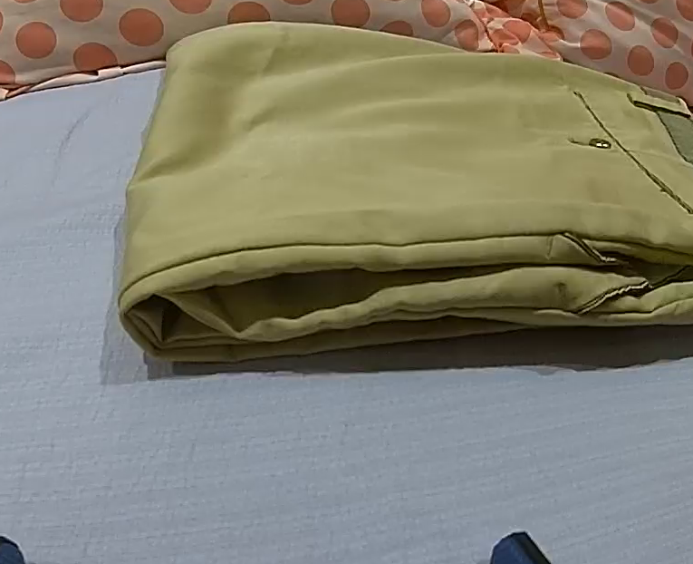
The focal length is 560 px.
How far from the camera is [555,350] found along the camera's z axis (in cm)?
16.7

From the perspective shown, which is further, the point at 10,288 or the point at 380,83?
the point at 380,83

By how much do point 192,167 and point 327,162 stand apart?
46mm

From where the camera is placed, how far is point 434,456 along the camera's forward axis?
5.15 inches

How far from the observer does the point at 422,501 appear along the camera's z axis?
0.12m

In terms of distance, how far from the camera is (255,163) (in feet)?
0.61

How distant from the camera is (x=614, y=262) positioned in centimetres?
16.1

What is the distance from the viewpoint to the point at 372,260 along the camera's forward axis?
141 millimetres

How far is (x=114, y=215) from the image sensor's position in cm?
19.7

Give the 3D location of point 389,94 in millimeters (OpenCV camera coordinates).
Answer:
(21, -84, 239)

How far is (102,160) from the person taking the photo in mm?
234

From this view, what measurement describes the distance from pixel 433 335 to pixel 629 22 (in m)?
0.41

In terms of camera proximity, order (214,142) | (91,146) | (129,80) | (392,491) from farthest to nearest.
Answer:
(129,80), (91,146), (214,142), (392,491)

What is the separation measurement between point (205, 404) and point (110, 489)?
33mm

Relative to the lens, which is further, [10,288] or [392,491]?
[10,288]

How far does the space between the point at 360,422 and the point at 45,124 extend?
25.0 cm

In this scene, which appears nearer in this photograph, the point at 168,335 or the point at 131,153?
the point at 168,335

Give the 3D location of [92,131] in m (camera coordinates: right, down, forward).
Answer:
(-0.126, -0.083, 0.260)

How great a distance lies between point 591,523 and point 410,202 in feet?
0.33

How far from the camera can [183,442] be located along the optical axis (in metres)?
0.12

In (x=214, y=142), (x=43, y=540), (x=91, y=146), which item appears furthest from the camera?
(x=91, y=146)

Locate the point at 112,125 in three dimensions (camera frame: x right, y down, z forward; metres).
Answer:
(-0.118, -0.087, 0.267)

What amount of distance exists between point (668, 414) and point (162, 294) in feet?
0.51
